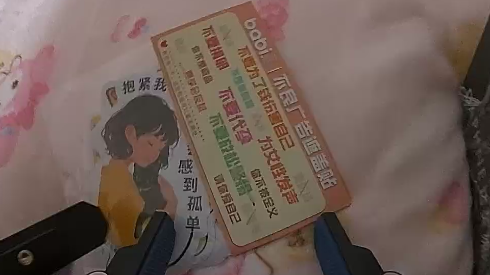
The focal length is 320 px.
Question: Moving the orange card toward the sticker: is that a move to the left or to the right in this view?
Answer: left

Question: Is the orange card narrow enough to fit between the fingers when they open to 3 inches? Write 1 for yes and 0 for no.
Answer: 1

